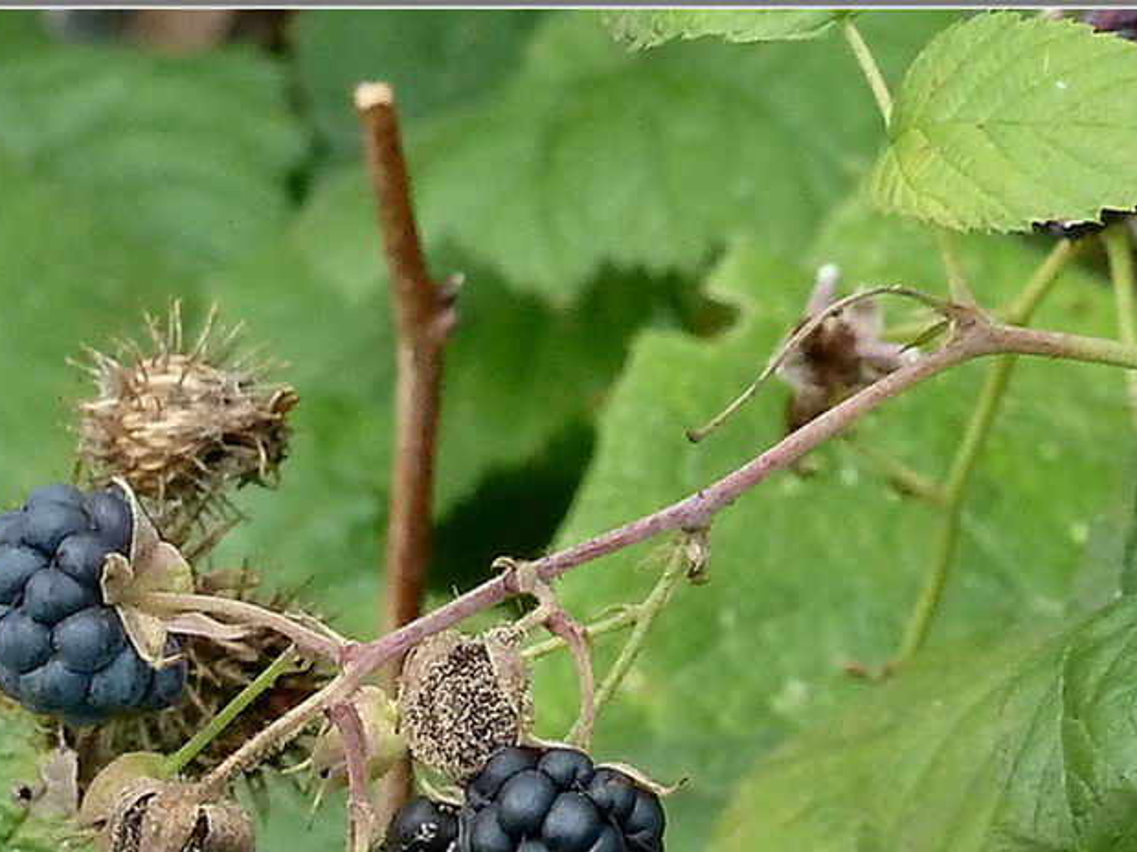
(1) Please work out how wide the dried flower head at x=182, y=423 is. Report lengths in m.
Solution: around 0.017 metres
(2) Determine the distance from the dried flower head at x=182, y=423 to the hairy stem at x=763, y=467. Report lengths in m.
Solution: around 0.049 metres
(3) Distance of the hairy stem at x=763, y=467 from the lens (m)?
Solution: around 0.230 metres
